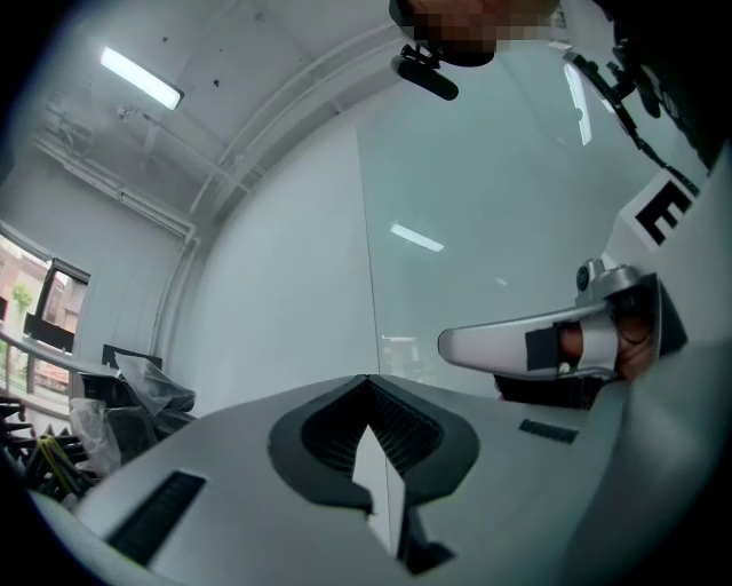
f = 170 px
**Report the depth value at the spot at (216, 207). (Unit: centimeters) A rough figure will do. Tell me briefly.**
The range from the camera to the spot at (216, 207) is 233 centimeters.

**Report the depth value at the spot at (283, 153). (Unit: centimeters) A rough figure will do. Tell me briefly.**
The range from the camera to the spot at (283, 153) is 193 centimeters.

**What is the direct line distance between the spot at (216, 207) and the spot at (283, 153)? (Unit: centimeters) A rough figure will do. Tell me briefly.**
The distance of the spot at (216, 207) from the spot at (283, 153) is about 162 centimeters.

